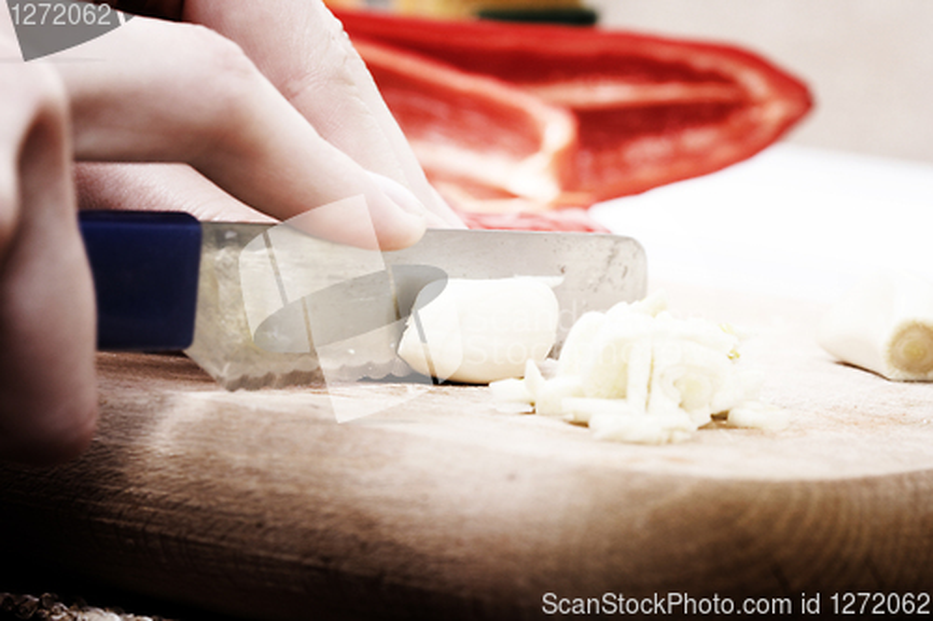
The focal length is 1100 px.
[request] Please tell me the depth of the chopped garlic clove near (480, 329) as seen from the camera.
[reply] The range from the camera to the chopped garlic clove near (480, 329) is 205 mm.
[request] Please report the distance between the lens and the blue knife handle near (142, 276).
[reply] The blue knife handle near (142, 276) is at a depth of 160 mm.
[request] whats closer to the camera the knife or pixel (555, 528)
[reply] Comparing how far the knife and pixel (555, 528) are from the camera, the nearer is pixel (555, 528).
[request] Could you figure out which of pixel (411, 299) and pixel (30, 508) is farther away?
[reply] Between pixel (30, 508) and pixel (411, 299), the one that lies farther from the camera is pixel (411, 299).
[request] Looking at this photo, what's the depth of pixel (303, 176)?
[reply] Measured from the camera, pixel (303, 176) is 173 mm away.
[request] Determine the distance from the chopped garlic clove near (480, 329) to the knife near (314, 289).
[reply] Taking depth into account, the chopped garlic clove near (480, 329) and the knife near (314, 289) are 32 mm apart.
